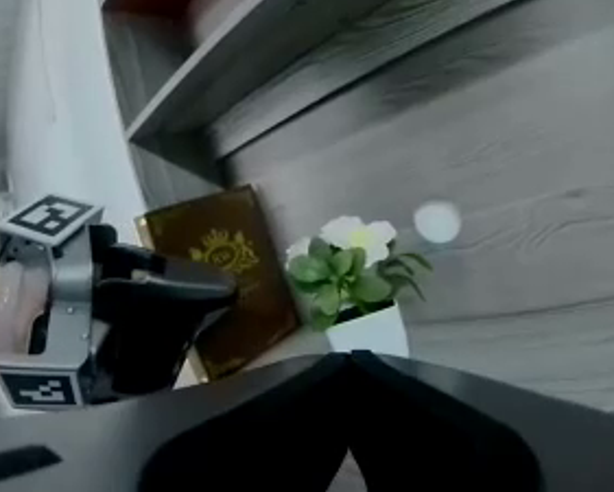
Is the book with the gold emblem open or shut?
The book is shut.
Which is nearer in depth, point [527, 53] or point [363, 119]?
point [527, 53]
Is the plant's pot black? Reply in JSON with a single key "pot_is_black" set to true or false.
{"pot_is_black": false}
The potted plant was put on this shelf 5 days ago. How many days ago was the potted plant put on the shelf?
5 days ago
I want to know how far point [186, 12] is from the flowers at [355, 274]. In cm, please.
49.9
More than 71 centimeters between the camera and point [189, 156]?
no
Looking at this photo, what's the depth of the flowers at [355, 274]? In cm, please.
27.0
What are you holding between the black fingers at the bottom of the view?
Nothing appears to be held between those fingers.
